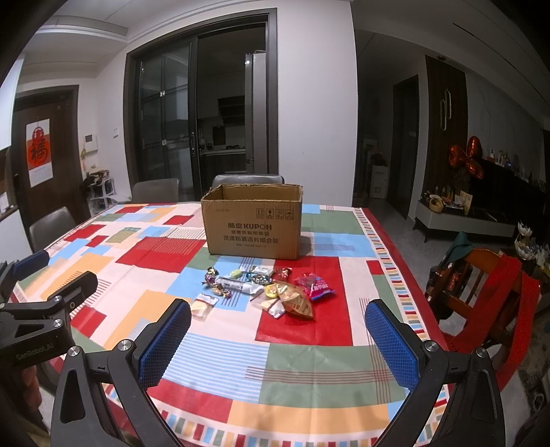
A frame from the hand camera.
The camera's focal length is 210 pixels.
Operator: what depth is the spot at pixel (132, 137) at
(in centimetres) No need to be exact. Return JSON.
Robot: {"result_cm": 161}
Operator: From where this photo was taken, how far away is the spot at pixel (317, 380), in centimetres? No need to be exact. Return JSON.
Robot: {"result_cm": 24}
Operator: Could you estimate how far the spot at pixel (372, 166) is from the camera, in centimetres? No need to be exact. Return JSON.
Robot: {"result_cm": 325}
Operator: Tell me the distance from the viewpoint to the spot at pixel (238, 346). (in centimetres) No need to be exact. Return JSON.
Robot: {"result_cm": 30}
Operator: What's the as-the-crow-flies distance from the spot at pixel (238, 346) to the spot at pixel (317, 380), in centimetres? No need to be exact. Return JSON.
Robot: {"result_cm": 13}
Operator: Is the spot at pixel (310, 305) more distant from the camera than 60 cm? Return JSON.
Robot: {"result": false}
